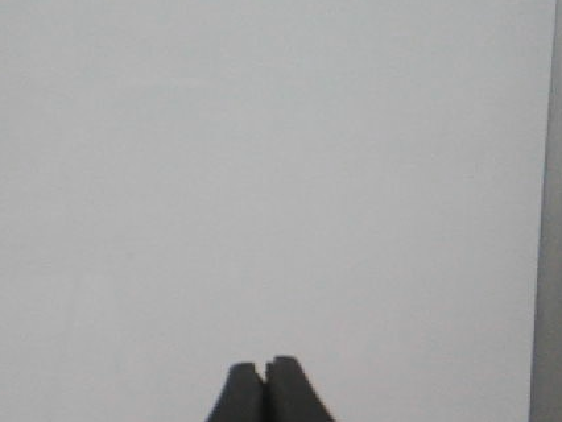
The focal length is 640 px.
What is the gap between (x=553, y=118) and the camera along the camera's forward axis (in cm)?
25.0

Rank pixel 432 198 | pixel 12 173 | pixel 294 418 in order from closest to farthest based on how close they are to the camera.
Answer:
pixel 294 418, pixel 12 173, pixel 432 198

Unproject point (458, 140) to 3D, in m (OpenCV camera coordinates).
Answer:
(0.066, -0.026, 0.245)

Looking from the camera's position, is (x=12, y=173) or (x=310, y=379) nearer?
(x=12, y=173)

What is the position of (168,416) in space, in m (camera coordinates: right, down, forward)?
(-0.043, 0.079, 0.245)

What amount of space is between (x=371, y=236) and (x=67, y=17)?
0.132m

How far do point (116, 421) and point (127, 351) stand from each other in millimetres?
28

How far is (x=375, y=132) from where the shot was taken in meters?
0.240

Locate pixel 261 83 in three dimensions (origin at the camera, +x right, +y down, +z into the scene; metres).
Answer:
(-0.007, -0.045, 0.231)

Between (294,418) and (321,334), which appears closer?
(294,418)

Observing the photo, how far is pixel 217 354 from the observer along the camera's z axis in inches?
9.61

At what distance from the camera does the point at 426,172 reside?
0.245 m

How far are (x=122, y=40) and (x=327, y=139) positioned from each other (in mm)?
80

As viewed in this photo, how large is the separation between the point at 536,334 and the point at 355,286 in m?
0.079

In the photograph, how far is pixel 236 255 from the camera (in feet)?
0.785

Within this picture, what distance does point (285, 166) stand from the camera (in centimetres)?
23.7

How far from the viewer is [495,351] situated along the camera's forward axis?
0.855ft

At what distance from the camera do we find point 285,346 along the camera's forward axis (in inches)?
9.75

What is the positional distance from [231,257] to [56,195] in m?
0.066

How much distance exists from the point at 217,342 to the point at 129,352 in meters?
0.033

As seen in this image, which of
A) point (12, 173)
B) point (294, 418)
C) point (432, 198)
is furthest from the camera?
point (432, 198)

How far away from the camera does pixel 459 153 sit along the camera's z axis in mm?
246

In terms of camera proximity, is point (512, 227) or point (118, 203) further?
point (512, 227)
